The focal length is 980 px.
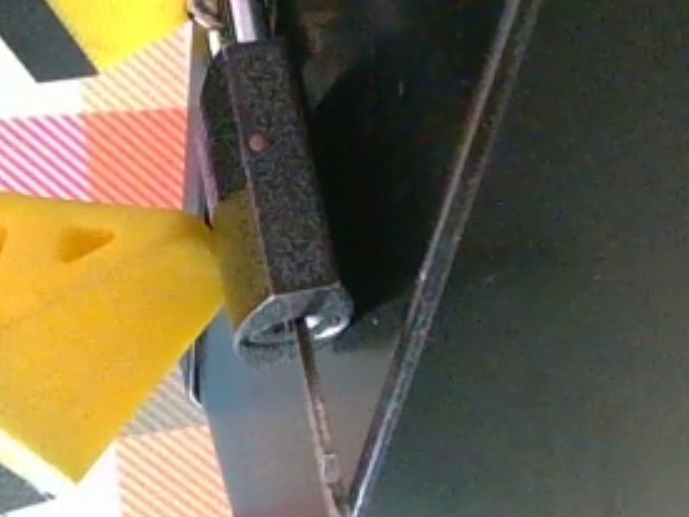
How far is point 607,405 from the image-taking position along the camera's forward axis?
0.426ft

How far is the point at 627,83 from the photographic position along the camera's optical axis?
0.085 meters

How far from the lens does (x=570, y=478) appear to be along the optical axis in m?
0.143

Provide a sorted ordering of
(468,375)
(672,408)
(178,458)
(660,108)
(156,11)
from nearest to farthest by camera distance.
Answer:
(660,108) < (468,375) < (672,408) < (156,11) < (178,458)

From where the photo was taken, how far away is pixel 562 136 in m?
0.087

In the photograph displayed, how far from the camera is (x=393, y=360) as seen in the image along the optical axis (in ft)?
0.348

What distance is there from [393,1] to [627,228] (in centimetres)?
3.4

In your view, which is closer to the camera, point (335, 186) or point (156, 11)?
point (335, 186)

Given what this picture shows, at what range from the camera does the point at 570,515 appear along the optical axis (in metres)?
0.153

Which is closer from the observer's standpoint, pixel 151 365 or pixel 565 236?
pixel 565 236

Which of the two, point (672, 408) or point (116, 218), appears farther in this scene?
point (672, 408)

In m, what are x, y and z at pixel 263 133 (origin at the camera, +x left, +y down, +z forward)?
(0.009, -0.014, 0.107)

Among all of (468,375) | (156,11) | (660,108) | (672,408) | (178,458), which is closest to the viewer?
(660,108)

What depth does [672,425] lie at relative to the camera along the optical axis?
14.3 cm

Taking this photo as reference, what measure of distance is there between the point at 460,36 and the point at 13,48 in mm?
138

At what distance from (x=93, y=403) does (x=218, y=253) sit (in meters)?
0.025

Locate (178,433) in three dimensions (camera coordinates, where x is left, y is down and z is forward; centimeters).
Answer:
(13.6, 14.2, 80.7)

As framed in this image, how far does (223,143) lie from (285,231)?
0.046 ft

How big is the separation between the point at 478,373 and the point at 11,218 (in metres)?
0.057

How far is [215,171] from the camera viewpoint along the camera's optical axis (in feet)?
0.369

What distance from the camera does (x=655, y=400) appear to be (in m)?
0.135

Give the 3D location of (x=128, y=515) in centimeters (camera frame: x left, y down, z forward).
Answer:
(17.4, 20.7, 79.6)

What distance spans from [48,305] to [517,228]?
0.174 feet
